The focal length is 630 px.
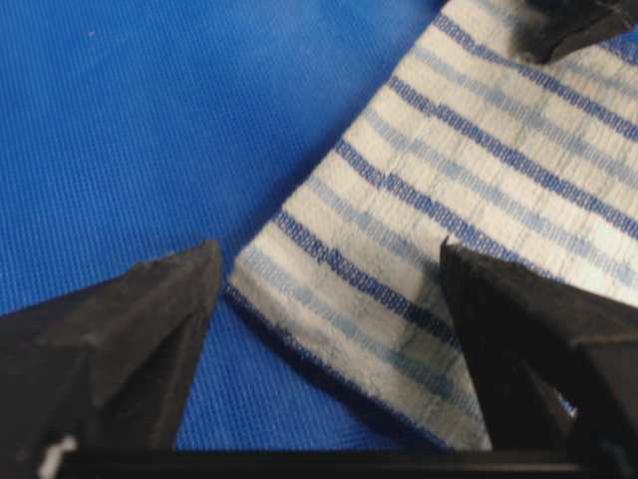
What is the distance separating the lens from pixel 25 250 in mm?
158

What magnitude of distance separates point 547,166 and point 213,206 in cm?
9.2

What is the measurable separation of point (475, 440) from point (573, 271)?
5.2 cm

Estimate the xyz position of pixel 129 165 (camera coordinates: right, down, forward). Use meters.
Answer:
(-0.047, -0.019, 0.168)

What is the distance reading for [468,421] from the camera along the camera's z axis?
145 mm

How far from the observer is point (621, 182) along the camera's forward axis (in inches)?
6.87

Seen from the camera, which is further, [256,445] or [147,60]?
[147,60]

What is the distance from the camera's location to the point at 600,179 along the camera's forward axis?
0.573ft

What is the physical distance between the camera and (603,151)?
0.178 metres

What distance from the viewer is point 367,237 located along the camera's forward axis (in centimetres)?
16.3

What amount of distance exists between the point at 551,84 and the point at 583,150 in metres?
0.023

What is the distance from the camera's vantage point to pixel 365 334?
0.153 m

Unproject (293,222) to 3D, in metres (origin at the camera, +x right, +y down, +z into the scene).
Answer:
(-0.004, -0.003, 0.163)

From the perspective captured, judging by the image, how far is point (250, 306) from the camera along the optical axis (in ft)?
0.509

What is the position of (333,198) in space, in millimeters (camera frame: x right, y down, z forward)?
(7, -10, 166)

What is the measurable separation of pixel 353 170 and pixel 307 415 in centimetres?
6.5

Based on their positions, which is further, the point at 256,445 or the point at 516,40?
the point at 516,40

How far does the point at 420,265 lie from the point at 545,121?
60 mm

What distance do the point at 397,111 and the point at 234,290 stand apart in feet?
0.226

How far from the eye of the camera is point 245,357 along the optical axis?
152mm

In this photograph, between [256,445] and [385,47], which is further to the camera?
[385,47]
